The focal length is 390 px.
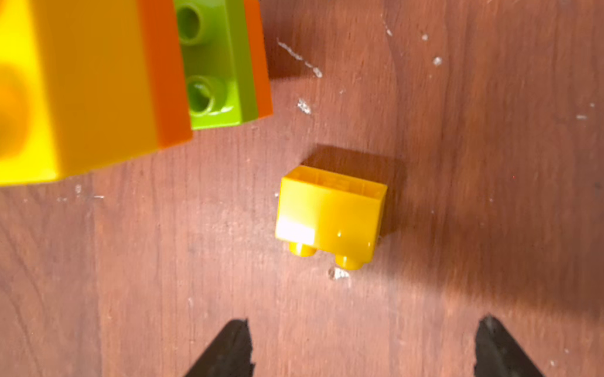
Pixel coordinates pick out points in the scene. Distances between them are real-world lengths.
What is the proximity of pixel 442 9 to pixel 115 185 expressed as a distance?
133mm

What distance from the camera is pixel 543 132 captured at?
0.10 meters

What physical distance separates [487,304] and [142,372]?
0.14m

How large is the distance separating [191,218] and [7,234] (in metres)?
0.09

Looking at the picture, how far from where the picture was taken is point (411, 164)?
0.399 ft

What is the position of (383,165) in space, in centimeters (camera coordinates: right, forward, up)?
(2.6, 12.5, 0.7)

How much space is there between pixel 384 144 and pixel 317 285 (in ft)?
0.17

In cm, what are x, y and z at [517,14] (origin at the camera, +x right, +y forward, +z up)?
(6.2, 9.9, 4.6)

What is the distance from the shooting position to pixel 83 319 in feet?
0.61

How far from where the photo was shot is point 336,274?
5.55 inches

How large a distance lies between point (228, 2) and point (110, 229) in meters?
0.11

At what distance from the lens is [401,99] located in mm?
118

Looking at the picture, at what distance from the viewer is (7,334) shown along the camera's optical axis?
8.02 inches

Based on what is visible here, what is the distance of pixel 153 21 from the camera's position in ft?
0.24

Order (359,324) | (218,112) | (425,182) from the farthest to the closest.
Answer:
(359,324) > (425,182) > (218,112)

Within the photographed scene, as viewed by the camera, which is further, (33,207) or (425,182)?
(33,207)

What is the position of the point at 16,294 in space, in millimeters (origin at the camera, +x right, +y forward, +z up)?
(-117, 196, -39)

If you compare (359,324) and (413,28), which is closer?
(413,28)

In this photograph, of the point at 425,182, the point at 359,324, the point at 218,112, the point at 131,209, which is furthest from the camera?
the point at 131,209

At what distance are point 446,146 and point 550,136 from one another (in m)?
0.03

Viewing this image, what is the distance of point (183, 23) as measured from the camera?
0.09 meters

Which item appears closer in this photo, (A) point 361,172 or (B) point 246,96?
(B) point 246,96

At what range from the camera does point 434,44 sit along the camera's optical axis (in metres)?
0.11
